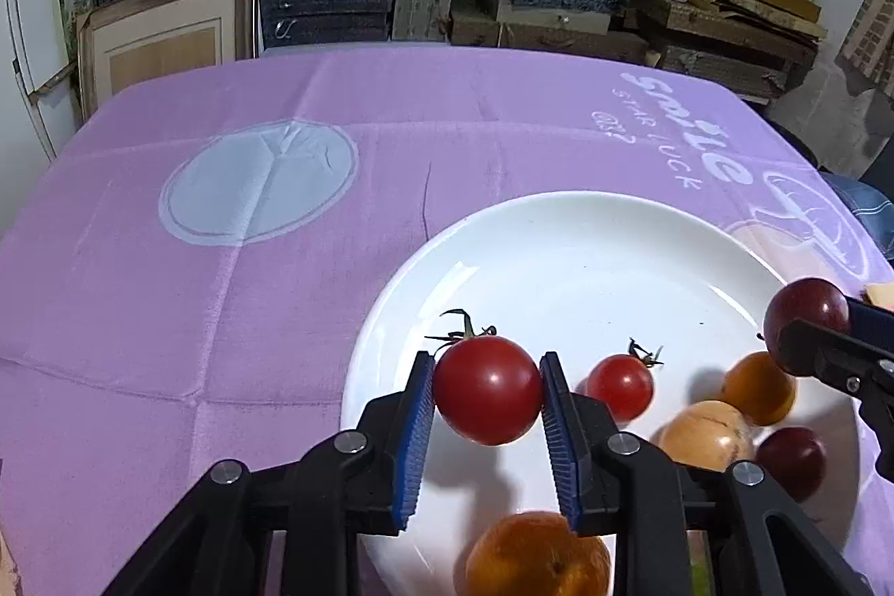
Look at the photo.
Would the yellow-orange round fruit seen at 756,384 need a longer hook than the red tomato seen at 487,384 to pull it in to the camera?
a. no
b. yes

b.

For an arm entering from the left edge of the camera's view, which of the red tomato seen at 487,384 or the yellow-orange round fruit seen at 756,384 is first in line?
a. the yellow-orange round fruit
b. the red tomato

b.

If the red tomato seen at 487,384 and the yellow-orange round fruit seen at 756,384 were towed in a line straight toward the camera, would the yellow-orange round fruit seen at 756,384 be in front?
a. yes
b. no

b.

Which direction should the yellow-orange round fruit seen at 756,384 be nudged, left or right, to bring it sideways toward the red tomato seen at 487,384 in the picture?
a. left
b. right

a.

